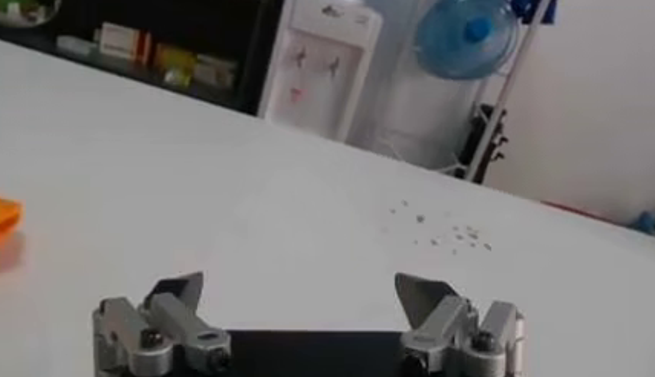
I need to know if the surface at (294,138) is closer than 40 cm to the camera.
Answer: No.
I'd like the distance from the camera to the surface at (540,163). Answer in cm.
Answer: 200 cm.
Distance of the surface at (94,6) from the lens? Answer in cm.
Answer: 182 cm.
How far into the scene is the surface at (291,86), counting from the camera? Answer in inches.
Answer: 62 in.
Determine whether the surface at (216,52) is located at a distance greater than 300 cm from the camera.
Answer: No.
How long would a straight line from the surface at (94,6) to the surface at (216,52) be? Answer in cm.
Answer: 50 cm.
